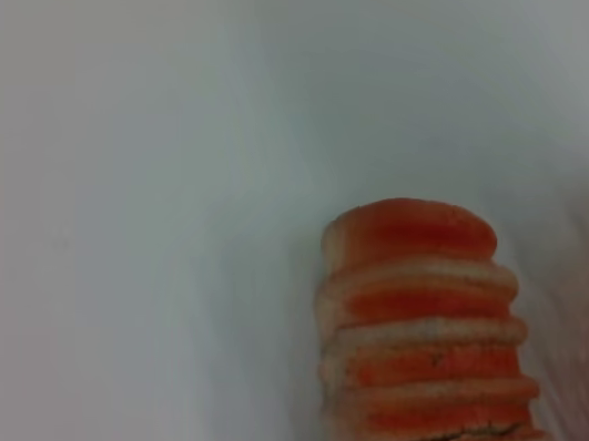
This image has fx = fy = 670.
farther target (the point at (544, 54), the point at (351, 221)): the point at (544, 54)
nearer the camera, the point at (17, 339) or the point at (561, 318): the point at (17, 339)
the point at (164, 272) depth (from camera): 8.2 in
